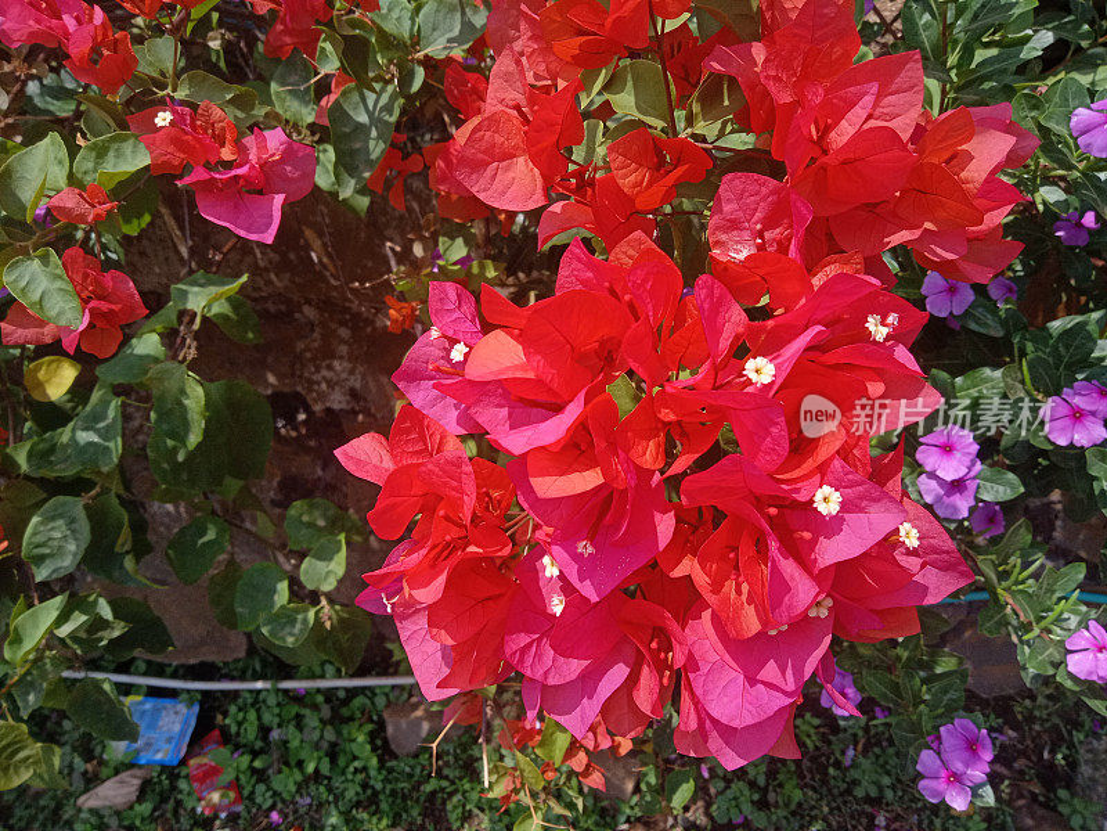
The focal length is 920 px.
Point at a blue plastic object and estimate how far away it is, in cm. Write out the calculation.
Location: (159, 729)
Endpoints: (136, 763), (180, 701)
Size in pixels = √((180 - 136)² + (763 - 701)²) = 76 px
Actual size ≈ 7.0 cm
Depth = focal length × actual size / size in pixels = 920 × 7.0 / 76 = 84.7 cm
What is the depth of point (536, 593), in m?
0.361
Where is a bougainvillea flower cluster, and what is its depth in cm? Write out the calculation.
Location: (229, 165)
Endpoints: (127, 117), (296, 200)
Size in pixels = √((296 - 127)² + (200 - 117)²) = 188 px
Actual size ≈ 9.6 cm
Depth = focal length × actual size / size in pixels = 920 × 9.6 / 188 = 47.0 cm
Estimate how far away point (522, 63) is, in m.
0.399
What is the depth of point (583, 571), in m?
0.335
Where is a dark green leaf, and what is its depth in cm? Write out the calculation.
Location: (57, 538)
Endpoints: (40, 582), (72, 496)
Size in pixels = √((72 - 40)² + (582 - 496)²) = 92 px
Actual size ≈ 5.4 cm
Depth = focal length × actual size / size in pixels = 920 × 5.4 / 92 = 54.0 cm
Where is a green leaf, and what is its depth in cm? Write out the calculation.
Location: (361, 133)
Endpoints: (343, 198), (372, 92)
Size in pixels = √((372 - 343)² + (198 - 92)²) = 110 px
Actual size ≈ 6.0 cm
Depth = focal length × actual size / size in pixels = 920 × 6.0 / 110 = 50.2 cm
